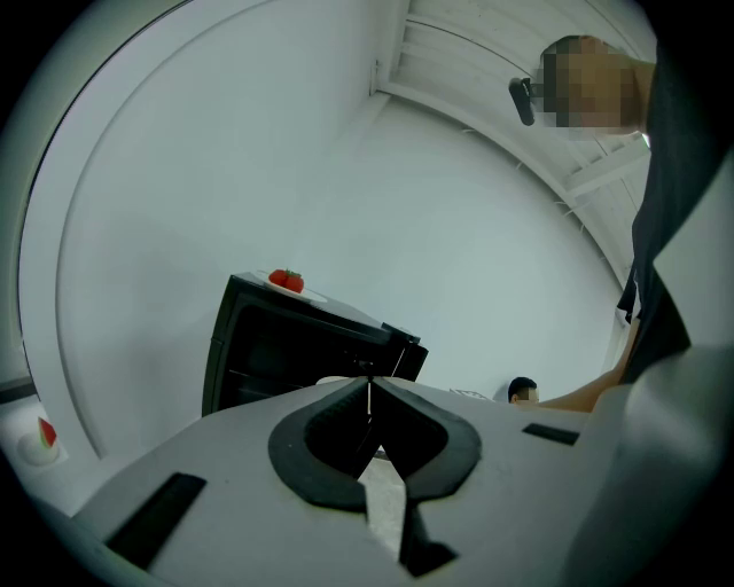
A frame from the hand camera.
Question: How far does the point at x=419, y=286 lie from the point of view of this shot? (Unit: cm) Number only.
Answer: 102.6

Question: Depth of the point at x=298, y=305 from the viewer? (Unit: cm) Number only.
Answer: 27.9

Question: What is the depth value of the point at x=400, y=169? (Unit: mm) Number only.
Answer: 1002

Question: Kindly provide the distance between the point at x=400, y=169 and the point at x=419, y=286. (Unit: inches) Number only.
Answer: 31.2

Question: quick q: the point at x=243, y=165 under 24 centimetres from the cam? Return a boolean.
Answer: False

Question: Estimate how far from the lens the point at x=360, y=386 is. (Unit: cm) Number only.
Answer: 9.6

